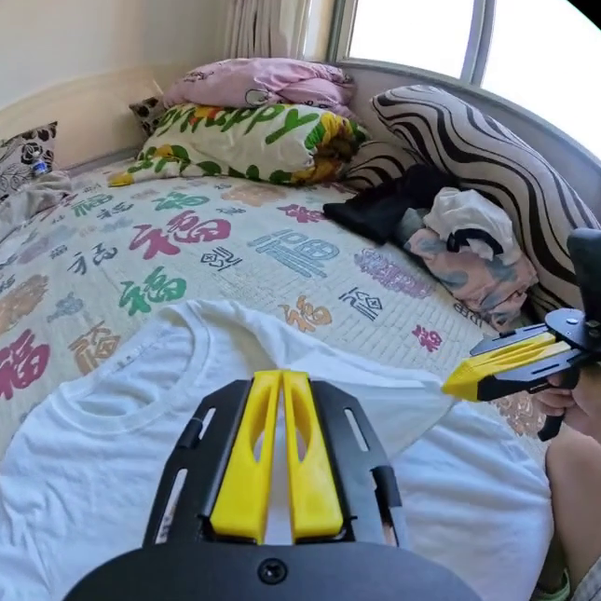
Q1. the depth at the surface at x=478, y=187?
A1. 22.1 inches

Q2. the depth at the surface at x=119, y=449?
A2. 7.6 inches

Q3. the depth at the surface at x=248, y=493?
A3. 2.2 inches

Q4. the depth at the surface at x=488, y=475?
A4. 8.5 inches

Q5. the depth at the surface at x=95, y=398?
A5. 9.0 inches

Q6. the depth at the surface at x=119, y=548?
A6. 4.8 inches

